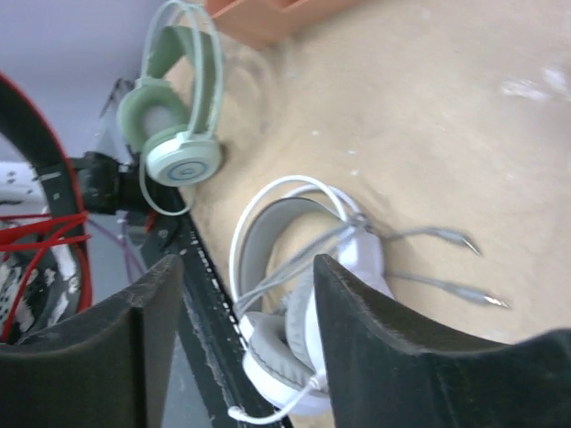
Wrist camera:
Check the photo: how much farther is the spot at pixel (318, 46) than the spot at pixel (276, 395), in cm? 12.8
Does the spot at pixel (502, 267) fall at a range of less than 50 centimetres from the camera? Yes
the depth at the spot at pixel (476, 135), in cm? 34.0
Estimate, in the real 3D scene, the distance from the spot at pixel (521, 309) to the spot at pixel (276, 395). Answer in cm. 20.0
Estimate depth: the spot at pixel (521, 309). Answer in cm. 30.7
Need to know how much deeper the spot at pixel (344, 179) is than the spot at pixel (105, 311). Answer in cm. 33.1
